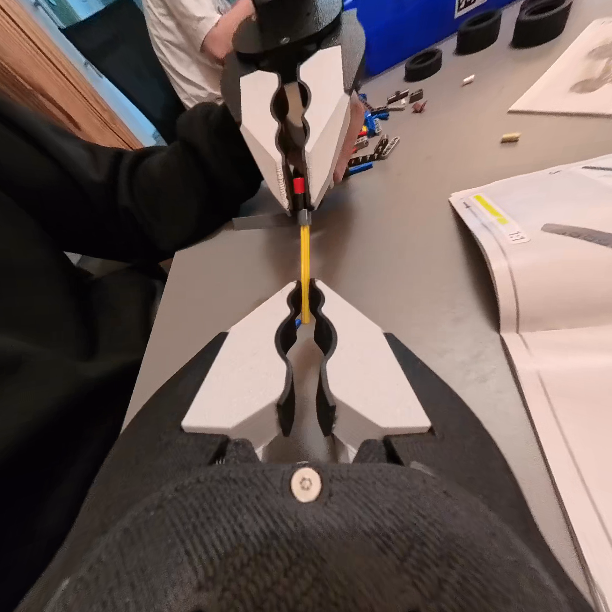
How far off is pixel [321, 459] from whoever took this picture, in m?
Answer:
0.15
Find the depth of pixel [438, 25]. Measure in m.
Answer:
0.34
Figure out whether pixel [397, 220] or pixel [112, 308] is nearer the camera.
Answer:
pixel [397, 220]
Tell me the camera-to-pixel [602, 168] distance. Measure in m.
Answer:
0.16
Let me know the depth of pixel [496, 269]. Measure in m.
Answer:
0.14
